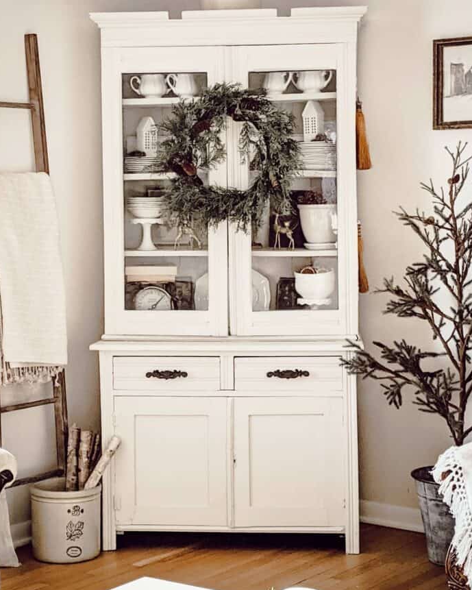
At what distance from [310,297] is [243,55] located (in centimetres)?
104

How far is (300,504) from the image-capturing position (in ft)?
13.0

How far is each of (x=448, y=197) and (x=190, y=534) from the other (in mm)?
1812

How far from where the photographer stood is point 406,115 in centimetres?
425

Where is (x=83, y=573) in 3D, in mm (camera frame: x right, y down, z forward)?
(-583, 1061, 3734)

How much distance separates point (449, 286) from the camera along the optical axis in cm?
378

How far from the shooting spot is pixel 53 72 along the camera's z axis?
4.23m

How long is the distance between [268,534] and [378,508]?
0.55 m

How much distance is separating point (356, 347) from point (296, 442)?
1.51ft

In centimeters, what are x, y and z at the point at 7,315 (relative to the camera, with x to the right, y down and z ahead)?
(-91, 8, 387)

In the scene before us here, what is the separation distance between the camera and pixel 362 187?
4365mm

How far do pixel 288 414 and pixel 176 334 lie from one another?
1.91 feet

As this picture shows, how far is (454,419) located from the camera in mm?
4001

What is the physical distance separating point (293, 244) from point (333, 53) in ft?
2.62

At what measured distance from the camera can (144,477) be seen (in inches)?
158

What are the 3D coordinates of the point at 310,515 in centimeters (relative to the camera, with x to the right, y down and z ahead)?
(30, 89, 397)

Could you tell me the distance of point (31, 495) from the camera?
3.99 meters

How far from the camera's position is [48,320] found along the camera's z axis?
4.02 metres
